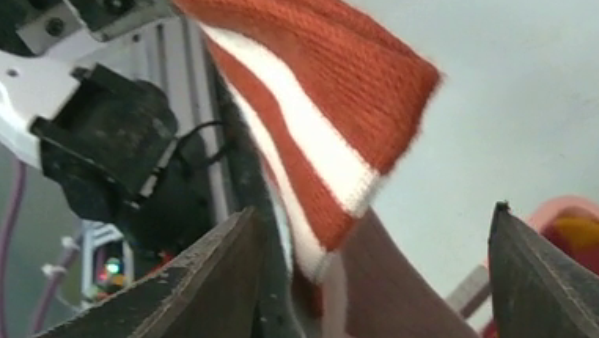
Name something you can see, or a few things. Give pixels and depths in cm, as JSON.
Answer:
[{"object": "striped sock", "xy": [313, 77], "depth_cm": 12.0}]

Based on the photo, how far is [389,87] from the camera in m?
0.109

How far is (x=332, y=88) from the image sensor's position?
4.62 inches

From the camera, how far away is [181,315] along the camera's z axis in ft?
0.303

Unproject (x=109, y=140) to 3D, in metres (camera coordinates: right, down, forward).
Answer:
(-0.121, -0.019, 0.454)

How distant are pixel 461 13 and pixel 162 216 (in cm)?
31.9

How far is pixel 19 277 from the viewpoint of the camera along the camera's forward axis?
0.600 metres

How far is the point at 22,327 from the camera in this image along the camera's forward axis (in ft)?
1.844

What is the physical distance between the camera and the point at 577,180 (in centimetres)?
45.3

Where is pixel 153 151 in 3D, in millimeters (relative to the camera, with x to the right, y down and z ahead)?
(-97, -12, 473)

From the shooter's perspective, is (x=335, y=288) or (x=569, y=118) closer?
(x=335, y=288)

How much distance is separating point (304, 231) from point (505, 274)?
3.8 cm

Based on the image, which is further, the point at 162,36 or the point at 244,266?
the point at 162,36

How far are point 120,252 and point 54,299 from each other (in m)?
0.061

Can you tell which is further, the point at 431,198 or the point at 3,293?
the point at 3,293

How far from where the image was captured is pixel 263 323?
48.9 cm

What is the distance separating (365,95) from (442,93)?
45.8cm

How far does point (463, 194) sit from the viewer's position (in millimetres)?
483
